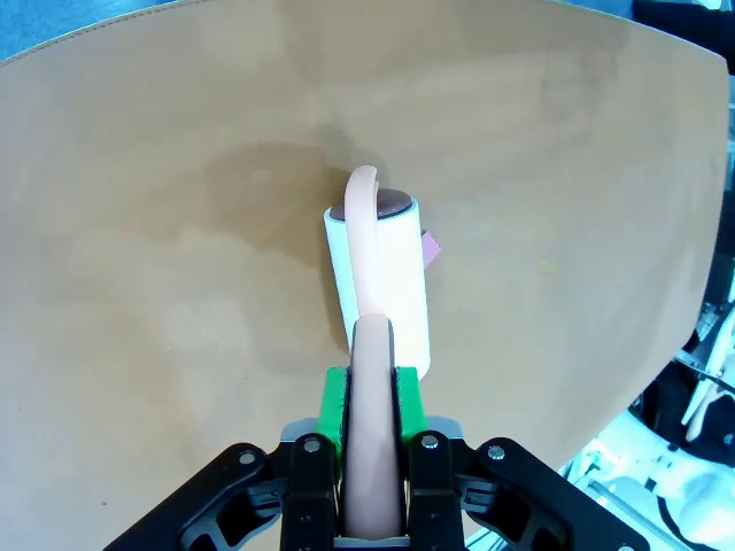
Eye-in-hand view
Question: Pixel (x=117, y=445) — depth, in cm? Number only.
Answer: 20.1

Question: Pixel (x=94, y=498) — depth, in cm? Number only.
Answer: 20.3

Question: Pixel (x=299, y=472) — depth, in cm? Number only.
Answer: 9.3

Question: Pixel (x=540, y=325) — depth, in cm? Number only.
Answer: 35.6

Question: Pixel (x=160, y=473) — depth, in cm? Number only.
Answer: 22.2

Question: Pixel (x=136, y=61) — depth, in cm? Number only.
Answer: 14.5

